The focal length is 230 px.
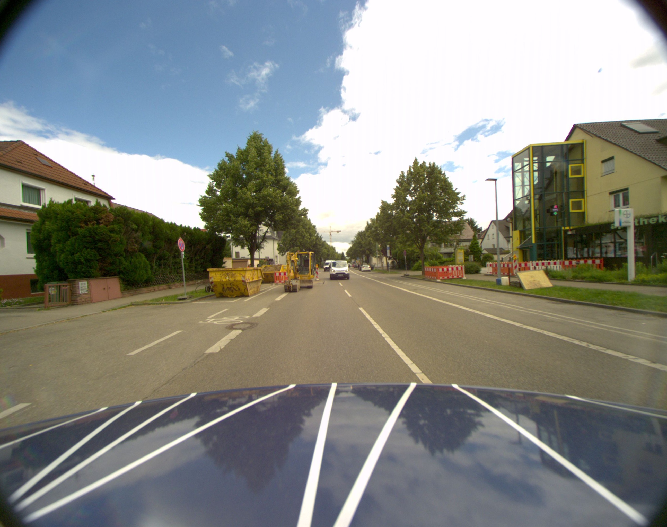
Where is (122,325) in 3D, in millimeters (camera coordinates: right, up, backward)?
(-6455, -1807, -7120)

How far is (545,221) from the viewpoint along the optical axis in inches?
744

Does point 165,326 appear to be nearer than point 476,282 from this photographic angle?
Yes

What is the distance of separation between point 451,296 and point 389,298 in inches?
118

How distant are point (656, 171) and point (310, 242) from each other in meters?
42.1

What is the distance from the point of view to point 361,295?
485 inches

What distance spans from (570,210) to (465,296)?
15.8 m

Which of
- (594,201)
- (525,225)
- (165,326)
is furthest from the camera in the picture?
(525,225)

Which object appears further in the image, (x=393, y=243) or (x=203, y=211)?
(x=393, y=243)

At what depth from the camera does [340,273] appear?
2440 cm

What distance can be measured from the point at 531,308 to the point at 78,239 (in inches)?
716

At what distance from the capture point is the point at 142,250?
13168 millimetres

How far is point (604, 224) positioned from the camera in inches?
641

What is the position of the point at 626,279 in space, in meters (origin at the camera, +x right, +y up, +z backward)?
(14.40, -0.63, -11.54)

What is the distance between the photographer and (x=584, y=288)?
1098 centimetres

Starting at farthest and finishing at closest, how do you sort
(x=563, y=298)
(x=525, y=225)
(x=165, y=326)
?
(x=525, y=225) > (x=563, y=298) > (x=165, y=326)

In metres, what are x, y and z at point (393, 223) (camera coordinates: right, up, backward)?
(5.99, 4.37, -24.05)

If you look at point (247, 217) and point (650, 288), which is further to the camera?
point (247, 217)

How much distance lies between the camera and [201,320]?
7.64m

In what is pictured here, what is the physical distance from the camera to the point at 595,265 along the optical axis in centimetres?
1380

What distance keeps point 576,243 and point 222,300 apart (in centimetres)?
2593

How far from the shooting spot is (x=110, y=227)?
35.1 ft

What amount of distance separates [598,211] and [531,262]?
218 inches
